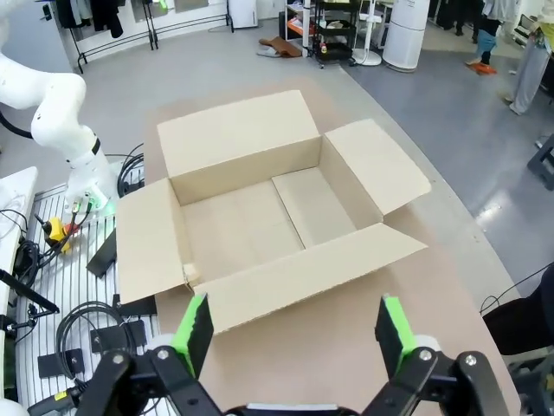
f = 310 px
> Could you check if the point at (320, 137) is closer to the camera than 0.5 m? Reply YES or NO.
NO.
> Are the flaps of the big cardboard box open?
Yes, its flaps are folded outward.
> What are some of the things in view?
In view are a cardboard box, a table, a white robot arm, black cables, two gripper fingers with green edges, and some people in the background.
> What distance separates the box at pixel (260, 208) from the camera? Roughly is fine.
0.68 m.
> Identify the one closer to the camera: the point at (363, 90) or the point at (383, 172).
The point at (383, 172).
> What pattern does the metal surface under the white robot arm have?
It has a pattern of parallel lines or grooves running along it.
